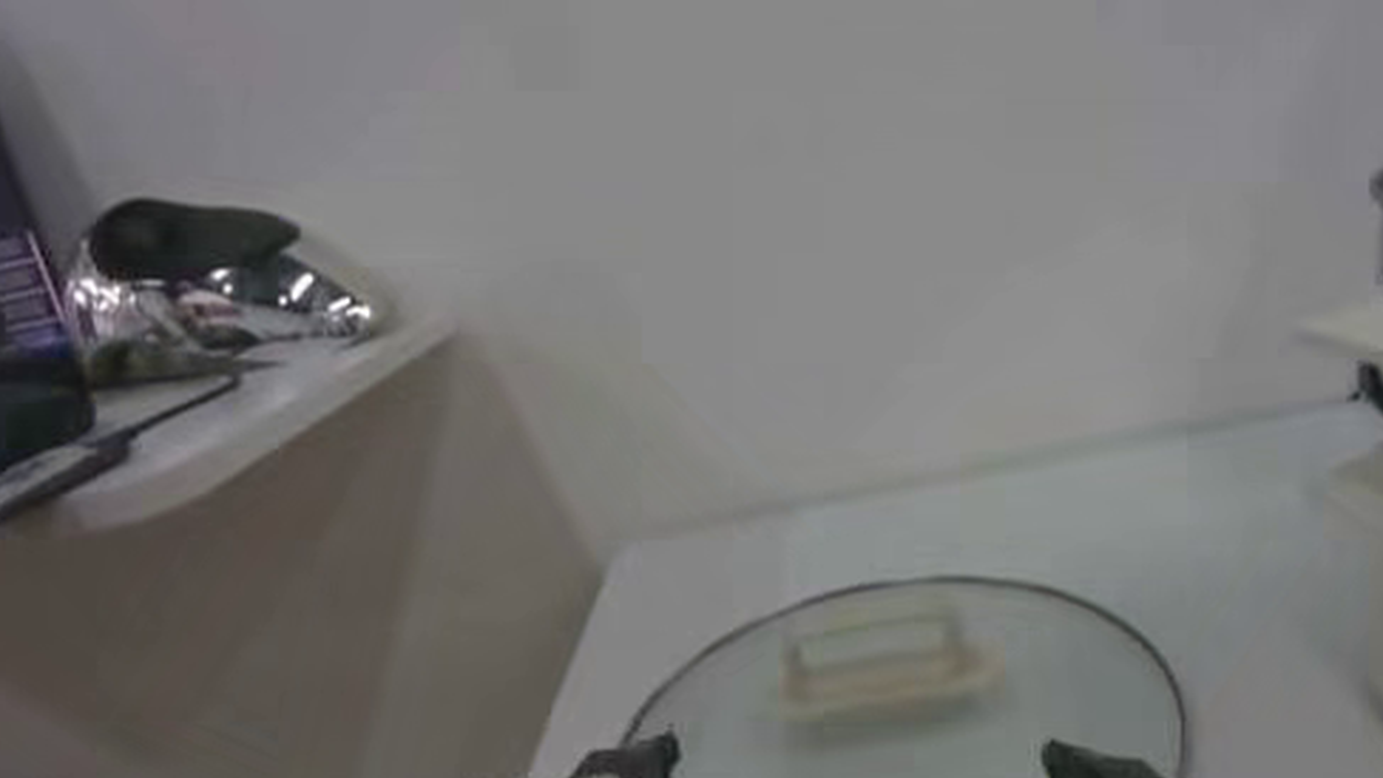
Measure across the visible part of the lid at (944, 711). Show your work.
True size ≈ 28.1 cm
Opposite edges: (643, 711), (1182, 711)
Size in the image = 1182 − 643 = 539 px
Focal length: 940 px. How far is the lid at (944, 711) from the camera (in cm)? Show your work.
Distance from the camera = focal length × true size / size in the image = 940 × 28.1 / 539 = 49.0 cm
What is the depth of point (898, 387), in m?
0.701
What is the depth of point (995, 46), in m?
0.607
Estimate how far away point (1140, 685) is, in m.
0.458
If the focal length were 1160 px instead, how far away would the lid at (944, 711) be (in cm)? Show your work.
Distance from the camera = focal length × true size / size in the image = 1160 × 28.1 / 539 = 60.5 cm
